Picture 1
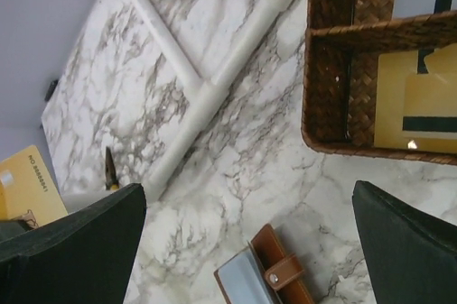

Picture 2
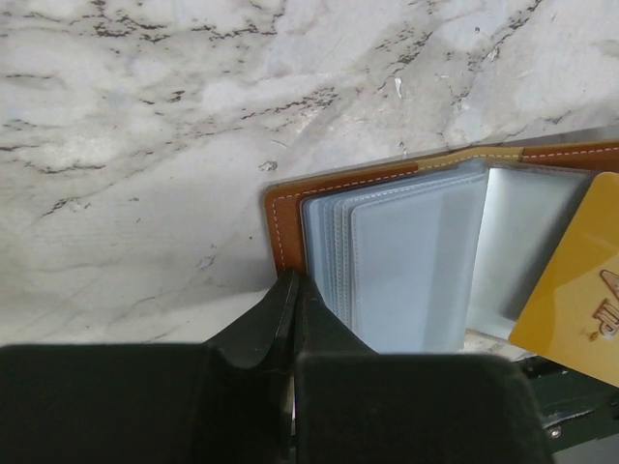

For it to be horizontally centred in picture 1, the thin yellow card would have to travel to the right.
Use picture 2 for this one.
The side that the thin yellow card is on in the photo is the right.
